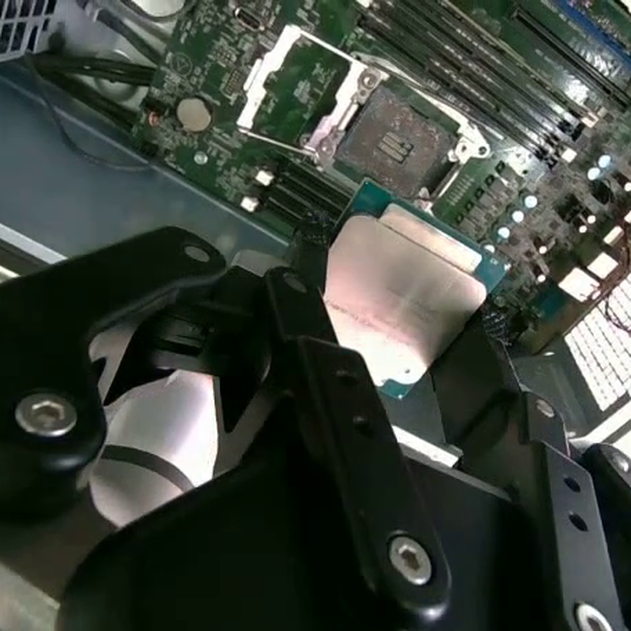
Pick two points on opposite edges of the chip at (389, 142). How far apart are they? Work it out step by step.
Actual span ≈ 6.1 cm
Edges: (355, 120), (436, 173)
Span in pixels = √((436 − 355)² + (173 − 120)²) = 97 px
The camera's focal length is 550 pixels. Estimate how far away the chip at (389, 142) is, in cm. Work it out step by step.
Depth = focal length × actual span / span in pixels = 550 × 6.1 / 97 = 34.6 cm
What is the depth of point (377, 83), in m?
0.319
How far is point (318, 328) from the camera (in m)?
0.100
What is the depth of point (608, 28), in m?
0.301
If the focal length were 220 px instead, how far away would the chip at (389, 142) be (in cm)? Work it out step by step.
Depth = focal length × actual span / span in pixels = 220 × 6.1 / 97 = 13.8 cm
